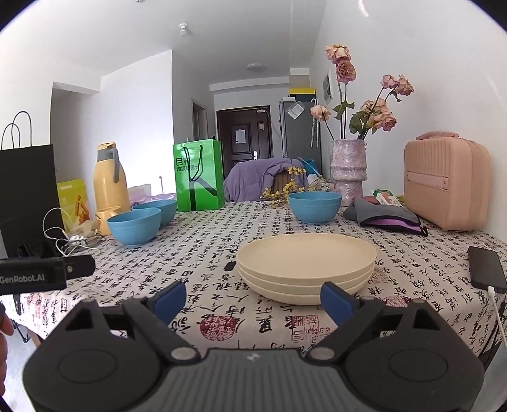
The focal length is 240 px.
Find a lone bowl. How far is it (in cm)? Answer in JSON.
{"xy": [314, 206], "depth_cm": 54.5}
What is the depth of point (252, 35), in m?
2.309
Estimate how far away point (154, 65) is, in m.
2.506
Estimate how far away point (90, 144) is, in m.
2.904
